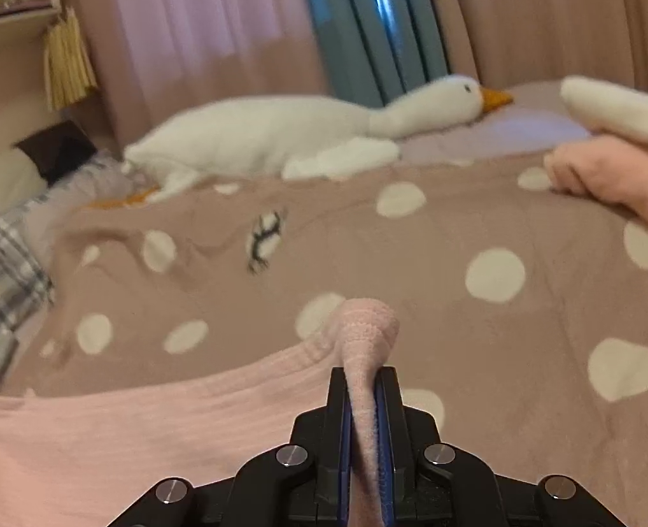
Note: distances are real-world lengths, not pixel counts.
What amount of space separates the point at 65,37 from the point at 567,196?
1820 mm

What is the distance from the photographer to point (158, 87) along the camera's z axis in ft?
4.582

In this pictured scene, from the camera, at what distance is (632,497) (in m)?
0.160

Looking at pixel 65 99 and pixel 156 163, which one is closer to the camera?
pixel 156 163

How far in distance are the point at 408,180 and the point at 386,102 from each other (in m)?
0.743

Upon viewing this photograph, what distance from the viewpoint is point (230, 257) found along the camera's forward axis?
0.593m

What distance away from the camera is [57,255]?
0.694 meters

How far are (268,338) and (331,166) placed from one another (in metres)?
0.342

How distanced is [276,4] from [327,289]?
1.131m

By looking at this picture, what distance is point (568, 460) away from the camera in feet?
0.681

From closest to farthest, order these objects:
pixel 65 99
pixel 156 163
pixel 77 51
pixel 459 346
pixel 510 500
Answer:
pixel 510 500 < pixel 459 346 < pixel 156 163 < pixel 77 51 < pixel 65 99

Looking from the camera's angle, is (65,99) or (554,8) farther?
(65,99)

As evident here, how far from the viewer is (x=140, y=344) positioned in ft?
1.735

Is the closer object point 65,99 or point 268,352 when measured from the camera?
point 268,352

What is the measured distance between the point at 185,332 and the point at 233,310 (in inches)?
3.11

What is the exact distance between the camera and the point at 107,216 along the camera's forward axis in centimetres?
66.4

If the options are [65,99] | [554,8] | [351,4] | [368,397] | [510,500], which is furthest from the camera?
[65,99]

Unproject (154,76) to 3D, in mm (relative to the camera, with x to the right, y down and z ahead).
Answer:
(-707, -763, 1374)

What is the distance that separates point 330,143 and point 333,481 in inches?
28.42

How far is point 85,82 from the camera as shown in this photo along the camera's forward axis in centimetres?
125.2

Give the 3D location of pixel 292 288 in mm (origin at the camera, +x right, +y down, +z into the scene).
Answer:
(-41, 32, 508)

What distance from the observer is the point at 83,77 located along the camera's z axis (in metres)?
1.245

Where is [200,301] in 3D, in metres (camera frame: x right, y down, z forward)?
(-0.186, 0.055, 0.566)
